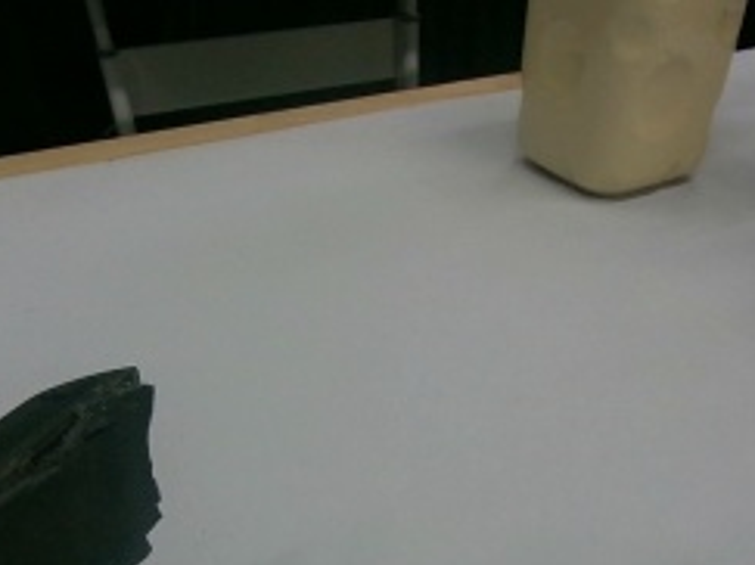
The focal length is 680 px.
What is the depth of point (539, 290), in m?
0.279
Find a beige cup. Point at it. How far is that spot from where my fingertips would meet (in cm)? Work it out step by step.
Where the fingertips would meet: at (476, 418), depth: about 11.4 cm
Beige cup: at (626, 57), depth: about 30.1 cm
Forward = object depth - fingertip depth = 30.1 - 11.4 = 18.7 cm
Right of the fingertips: about 8.3 cm
Down from the fingertips: about -15.0 cm
Total distance = sqrt(forward^2 + right^2 + down^2) = sqrt(18.7^2 + 8.3^2 + (-15.0)^2) = 25.4 cm
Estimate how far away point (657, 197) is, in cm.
35.4
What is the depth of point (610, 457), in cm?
20.4
